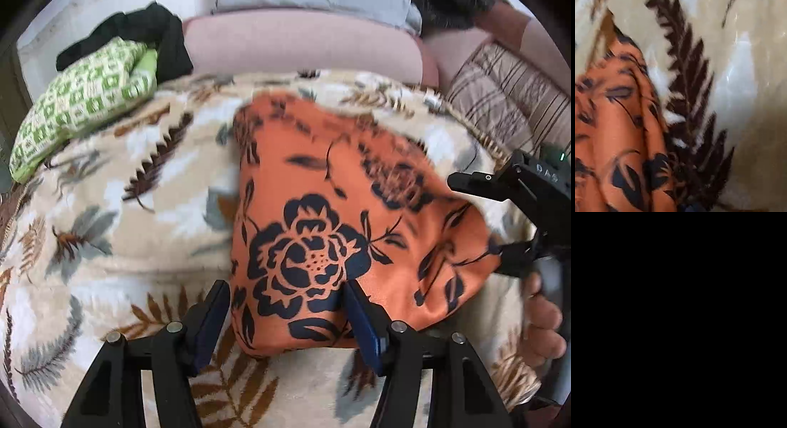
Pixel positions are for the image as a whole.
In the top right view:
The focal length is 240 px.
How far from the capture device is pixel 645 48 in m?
0.230

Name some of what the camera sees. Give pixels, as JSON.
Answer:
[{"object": "garment", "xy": [601, 170]}]

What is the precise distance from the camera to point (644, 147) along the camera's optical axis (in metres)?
0.159

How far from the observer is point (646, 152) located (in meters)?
0.159

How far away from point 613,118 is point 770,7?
0.456 ft

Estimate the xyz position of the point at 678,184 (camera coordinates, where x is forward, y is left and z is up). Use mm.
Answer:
(169, 0, -57)

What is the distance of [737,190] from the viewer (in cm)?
13.7

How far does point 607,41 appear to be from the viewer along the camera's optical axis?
0.280m

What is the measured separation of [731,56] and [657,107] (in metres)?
0.070

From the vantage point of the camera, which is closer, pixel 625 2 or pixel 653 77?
pixel 653 77

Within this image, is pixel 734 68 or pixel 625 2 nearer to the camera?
pixel 734 68

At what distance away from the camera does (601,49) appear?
28.6 cm

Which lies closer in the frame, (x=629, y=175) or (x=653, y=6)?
(x=629, y=175)

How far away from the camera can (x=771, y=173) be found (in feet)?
0.410

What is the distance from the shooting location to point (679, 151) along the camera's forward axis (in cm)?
17.8

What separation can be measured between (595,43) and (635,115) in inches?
7.06

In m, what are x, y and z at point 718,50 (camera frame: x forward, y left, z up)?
(0.173, -0.030, 0.041)

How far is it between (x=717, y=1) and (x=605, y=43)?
0.534 ft
